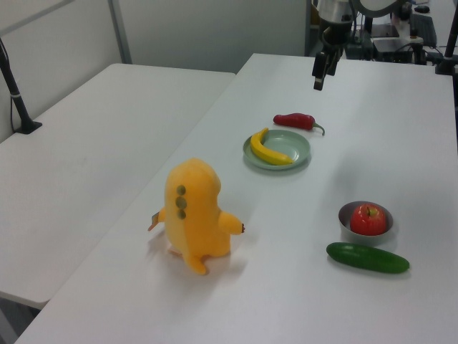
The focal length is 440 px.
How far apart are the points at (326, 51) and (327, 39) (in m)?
0.030
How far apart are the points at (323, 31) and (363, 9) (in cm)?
16.2
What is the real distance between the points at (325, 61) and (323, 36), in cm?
6.0
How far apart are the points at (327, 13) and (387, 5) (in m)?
0.168
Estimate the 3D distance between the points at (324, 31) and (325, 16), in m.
0.038
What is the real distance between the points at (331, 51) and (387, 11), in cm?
20.1
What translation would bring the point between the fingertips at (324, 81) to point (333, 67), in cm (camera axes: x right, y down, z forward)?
2.6, -3.9, 1.3
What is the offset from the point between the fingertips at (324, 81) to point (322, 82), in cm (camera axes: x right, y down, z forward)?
-1.6, 1.4, -5.1
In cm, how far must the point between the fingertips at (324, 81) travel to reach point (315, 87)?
5.6
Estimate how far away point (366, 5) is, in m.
0.862
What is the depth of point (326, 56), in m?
1.025
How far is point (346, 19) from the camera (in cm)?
98.3
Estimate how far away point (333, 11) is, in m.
0.979
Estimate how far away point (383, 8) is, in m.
0.857
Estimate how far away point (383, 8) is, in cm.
85.7
